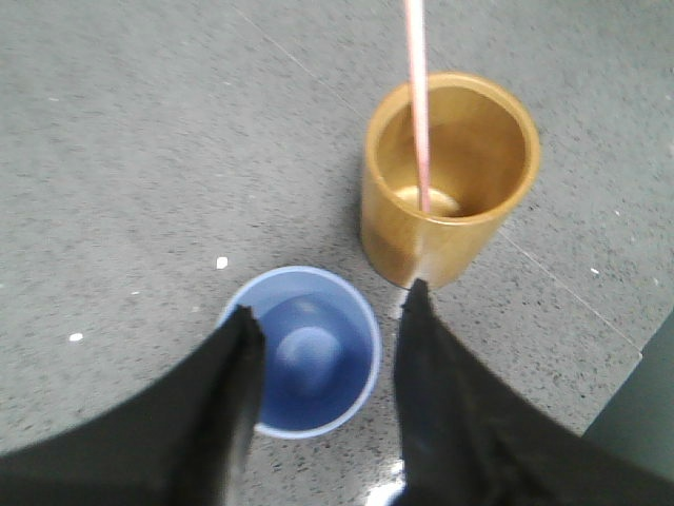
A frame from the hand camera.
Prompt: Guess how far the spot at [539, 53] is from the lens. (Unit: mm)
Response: About 412mm

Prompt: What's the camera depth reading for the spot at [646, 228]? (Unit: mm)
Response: About 362mm

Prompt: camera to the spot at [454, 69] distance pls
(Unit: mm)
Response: About 409mm

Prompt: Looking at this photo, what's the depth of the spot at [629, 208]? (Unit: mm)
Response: About 367mm

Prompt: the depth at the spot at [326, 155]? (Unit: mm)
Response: About 385mm

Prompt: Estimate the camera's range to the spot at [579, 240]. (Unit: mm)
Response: About 359mm

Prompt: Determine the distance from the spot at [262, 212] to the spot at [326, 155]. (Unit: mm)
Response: About 64mm

